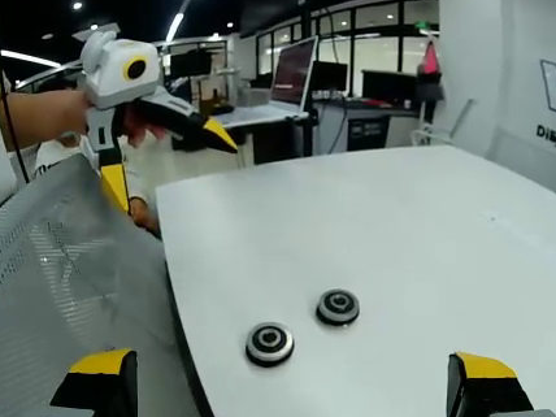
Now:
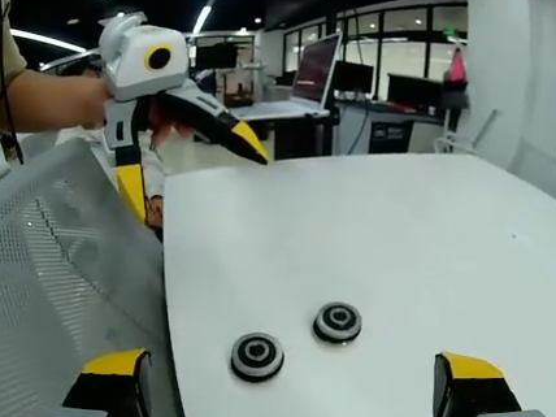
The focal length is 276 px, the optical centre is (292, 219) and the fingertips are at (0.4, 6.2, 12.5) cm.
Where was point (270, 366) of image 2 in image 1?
[282, 351]
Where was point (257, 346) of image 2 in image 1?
[270, 333]
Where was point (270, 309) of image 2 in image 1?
[274, 299]
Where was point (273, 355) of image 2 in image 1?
[284, 341]
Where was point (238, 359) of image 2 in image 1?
[252, 346]
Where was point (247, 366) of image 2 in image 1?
[261, 352]
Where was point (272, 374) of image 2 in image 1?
[284, 359]
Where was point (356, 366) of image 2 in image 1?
[358, 348]
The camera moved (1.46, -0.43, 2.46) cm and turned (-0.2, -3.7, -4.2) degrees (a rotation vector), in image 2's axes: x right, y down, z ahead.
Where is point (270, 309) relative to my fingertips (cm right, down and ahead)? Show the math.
Same point in image 1: (274, 299)
Lens distortion: small
Without the rotation = (274, 299) rotated by (0.2, 3.7, 4.2) degrees = (286, 297)
Disparity in x = 286 - 270 = 16 px
Pixels from centre = 286 - 292 = -6 px
Depth = (focal length × move right - pixels from centre × move ahead) / disparity = (276 × 1.46 - (-6) × 2.46) / 16 = (402.96 - (-14.76)) / 16 = 417.72 / 16 = 26.1 cm
Right of the camera ≈ -2.2 cm
Down from the camera ≈ 8.9 cm
From the fingertips = (right, down, depth) - fingertips = (-2.2, 8.9, 26.1) - (0.4, 6.2, 12.5) = (-2.6, 2.7, 13.6) cm
Would the fingertips close on that exact spot? no
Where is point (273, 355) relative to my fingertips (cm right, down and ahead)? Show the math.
Same point in image 1: (284, 341)
Lens distortion: large, but it mostly cancels out here
Without the rotation = (284, 341) rotated by (0.2, 3.7, 4.2) degrees = (293, 339)
Disparity in x = 293 - 273 = 20 px
Pixels from centre = 293 - 292 = 1 px
Depth = (focal length × move right - pixels from centre × move ahead) / disparity = (276 × 1.46 - 1 × 2.46) / 20 = (402.96 - 2.46) / 20 = 400.5 / 20 = 20.0 cm
Right of the camera ≈ -1.6 cm
Down from the camera ≈ 10.8 cm
From the fingertips = (right, down, depth) - fingertips = (-1.6, 10.8, 20.0) - (0.4, 6.2, 12.5) = (-2.0, 4.6, 7.5) cm
Would the fingertips close on that exact spot? no
